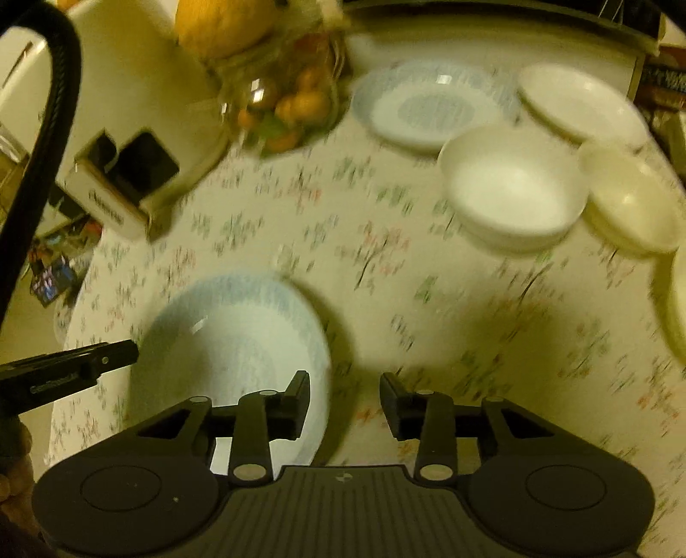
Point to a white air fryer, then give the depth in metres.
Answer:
[129, 86], 0.209 metres

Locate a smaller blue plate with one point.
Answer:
[429, 103]

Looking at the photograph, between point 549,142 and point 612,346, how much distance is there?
16.3 cm

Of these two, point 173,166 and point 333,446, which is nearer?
point 333,446

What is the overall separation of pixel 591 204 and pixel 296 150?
29.3 cm

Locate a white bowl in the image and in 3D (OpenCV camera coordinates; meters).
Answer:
(515, 189), at (0.145, -0.097, 0.233)

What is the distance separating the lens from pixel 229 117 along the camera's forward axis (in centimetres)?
28.0

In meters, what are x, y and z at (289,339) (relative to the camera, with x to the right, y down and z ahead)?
(-0.037, 0.024, 0.209)

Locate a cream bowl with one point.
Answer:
[630, 202]

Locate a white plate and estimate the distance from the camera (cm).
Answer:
(579,99), 27.1 cm

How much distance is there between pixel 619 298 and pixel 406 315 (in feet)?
0.573

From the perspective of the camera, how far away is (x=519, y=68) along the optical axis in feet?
1.042

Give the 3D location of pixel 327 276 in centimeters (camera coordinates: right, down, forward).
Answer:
(-1.4, -2.0, 24.5)

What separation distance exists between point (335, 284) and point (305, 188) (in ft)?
0.367

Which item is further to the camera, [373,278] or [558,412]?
[373,278]

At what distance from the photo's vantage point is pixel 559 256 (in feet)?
0.673

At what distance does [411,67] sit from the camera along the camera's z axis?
0.313 meters

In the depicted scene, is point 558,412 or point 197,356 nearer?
point 558,412

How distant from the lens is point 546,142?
0.631 feet

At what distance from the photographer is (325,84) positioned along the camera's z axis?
29.1 centimetres

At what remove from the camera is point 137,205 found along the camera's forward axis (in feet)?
0.916

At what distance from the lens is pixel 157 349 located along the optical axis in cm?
22.6
